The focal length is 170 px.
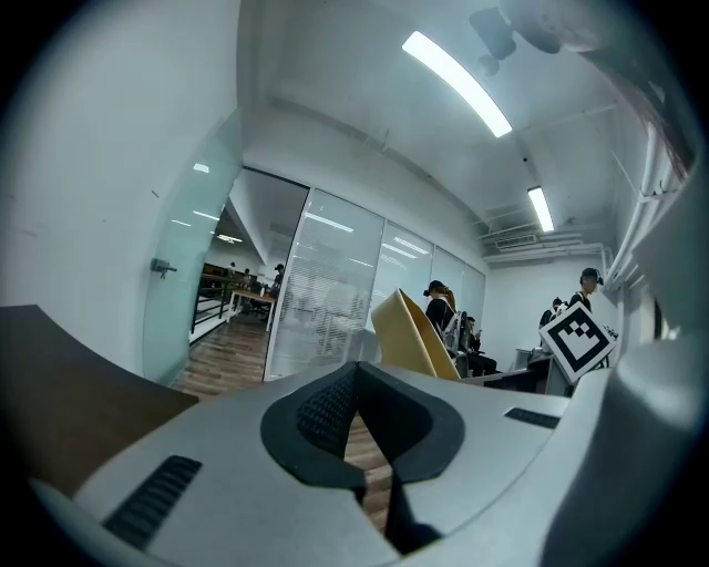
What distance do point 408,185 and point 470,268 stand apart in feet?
8.567

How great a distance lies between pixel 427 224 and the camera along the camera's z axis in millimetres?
3130

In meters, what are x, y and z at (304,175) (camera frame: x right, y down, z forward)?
(-0.764, -1.506, 2.069)

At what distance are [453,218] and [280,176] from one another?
374.7 cm

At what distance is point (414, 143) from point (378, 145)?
64.5 centimetres

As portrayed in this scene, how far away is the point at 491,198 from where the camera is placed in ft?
9.271

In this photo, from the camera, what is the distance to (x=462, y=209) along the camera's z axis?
3.732 m

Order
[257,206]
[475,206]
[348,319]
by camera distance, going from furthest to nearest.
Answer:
1. [475,206]
2. [257,206]
3. [348,319]

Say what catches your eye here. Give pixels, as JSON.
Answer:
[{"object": "container", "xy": [412, 338]}]

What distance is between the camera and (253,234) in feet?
12.211

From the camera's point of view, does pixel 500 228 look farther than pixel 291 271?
Yes

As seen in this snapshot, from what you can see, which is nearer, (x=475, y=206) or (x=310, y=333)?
(x=310, y=333)

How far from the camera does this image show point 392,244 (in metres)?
2.696

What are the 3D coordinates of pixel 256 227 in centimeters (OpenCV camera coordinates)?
(-255.7, -137.6, 372.5)

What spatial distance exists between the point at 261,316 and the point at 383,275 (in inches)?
206.03

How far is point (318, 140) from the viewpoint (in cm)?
215.3

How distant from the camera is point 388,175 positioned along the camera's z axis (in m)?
2.734

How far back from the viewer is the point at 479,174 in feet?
7.837
